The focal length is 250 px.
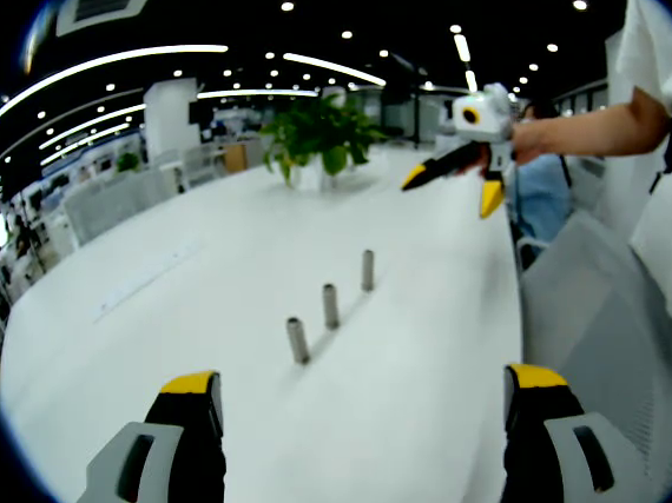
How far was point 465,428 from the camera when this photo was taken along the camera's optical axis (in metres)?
0.154

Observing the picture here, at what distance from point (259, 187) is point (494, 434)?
91.8 centimetres

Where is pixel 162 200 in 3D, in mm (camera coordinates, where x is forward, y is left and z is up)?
(909, 784, 227)

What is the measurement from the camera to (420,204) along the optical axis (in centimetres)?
63.2

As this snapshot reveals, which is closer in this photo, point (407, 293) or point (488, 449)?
point (488, 449)

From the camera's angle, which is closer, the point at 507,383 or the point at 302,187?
the point at 507,383

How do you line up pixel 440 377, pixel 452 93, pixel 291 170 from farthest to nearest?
pixel 452 93 → pixel 291 170 → pixel 440 377

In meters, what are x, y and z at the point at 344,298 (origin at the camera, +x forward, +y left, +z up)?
(0.325, -0.011, -0.062)

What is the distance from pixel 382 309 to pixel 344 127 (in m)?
0.530

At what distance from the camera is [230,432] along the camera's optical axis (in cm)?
16.4

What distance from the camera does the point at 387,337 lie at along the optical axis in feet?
0.856

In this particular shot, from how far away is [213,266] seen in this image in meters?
0.408

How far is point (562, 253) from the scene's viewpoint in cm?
24.4

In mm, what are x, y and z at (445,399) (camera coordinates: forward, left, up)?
(184, -97, -137)

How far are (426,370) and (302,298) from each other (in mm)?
182

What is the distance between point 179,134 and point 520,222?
570.0 centimetres

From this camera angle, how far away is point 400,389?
0.665 ft

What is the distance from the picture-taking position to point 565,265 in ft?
0.760

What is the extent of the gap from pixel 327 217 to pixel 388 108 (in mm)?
5458

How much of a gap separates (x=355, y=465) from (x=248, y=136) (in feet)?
19.538

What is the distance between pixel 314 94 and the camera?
17.482 ft

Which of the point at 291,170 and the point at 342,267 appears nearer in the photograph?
the point at 342,267

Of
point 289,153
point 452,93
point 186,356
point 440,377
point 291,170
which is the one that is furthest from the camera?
point 452,93
